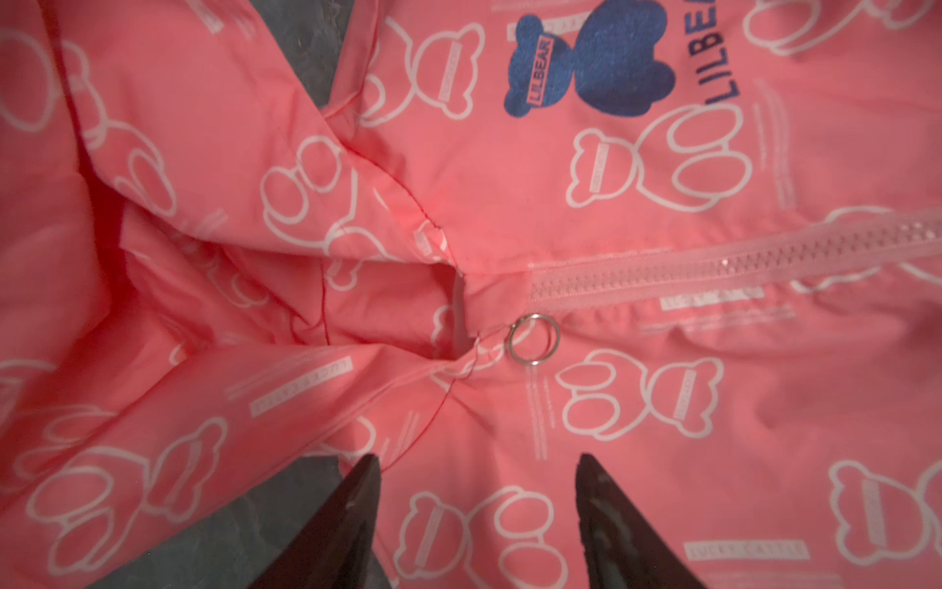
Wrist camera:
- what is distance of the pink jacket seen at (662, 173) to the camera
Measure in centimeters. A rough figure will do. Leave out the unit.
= 13
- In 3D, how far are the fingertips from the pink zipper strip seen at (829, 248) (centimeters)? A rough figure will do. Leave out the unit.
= 14
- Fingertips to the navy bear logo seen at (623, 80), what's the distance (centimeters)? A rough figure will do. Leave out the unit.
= 14
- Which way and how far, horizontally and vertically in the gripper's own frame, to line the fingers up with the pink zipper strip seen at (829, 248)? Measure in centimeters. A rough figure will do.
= right by 13, up by 5
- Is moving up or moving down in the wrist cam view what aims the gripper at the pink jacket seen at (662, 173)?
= up
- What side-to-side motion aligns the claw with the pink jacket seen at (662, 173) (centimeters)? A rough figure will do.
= right by 7
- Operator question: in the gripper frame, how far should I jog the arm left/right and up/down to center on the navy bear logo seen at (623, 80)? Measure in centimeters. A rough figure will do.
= right by 6, up by 10
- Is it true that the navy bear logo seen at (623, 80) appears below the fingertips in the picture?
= no
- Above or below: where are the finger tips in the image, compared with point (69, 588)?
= above
